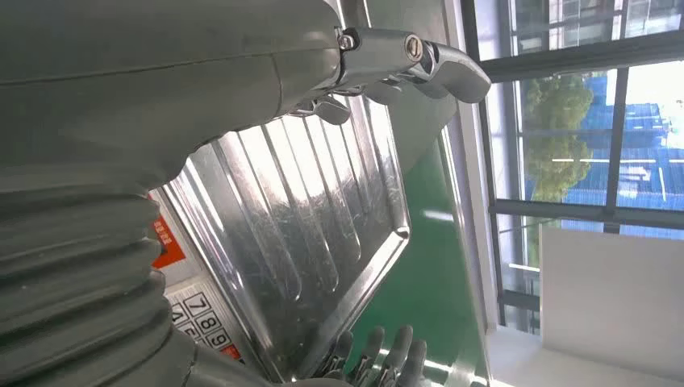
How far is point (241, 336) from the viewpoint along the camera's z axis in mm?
219
